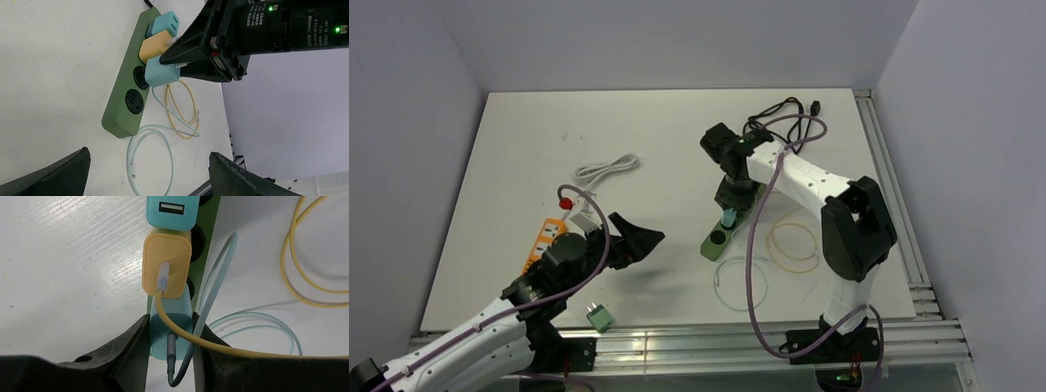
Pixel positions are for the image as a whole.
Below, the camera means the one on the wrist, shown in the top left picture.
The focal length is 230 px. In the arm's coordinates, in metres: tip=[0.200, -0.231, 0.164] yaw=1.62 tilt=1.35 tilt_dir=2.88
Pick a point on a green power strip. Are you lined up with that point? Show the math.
Green power strip: at (124, 106)
Where the gripper would land if lowered straight down: (30, 171)
Gap right in the picture ~ 0.094 m
Gap up in the picture ~ 0.097 m
Picture right, in the arm's axes = (cos(yaw), sin(yaw)) = (cos(1.62), sin(1.62)) = (-0.049, 0.999)
Picture up, in the arm's axes = (-sin(yaw), cos(yaw)) = (-0.999, -0.049)
Move = gap right * picture right + gap up * picture up = 0.094 * (-0.049, 0.999) + 0.097 * (-0.999, -0.049) = (-0.102, 0.089) m
New position = tip + move = (0.200, -0.231) + (-0.102, 0.089) = (0.098, -0.142) m
Length of the move = sqrt((-0.102)**2 + 0.089**2) = 0.135 m
Lined up (within 0.02 m)? 0.135 >= 0.02, so no
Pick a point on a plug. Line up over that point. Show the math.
Plug: at (162, 73)
Where the gripper would land if lowered straight down: (30, 171)
Gap right in the picture ~ 0.110 m
Gap up in the picture ~ 0.138 m
Picture right, in the arm's axes = (cos(yaw), sin(yaw)) = (cos(1.62), sin(1.62)) = (-0.049, 0.999)
Picture up, in the arm's axes = (-sin(yaw), cos(yaw)) = (-0.999, -0.049)
Move = gap right * picture right + gap up * picture up = 0.110 * (-0.049, 0.999) + 0.138 * (-0.999, -0.049) = (-0.143, 0.103) m
New position = tip + move = (0.200, -0.231) + (-0.143, 0.103) = (0.057, -0.128) m
Length of the move = sqrt((-0.143)**2 + 0.103**2) = 0.176 m
Lined up before moving (within 0.02 m)? 0.176 >= 0.02, so no
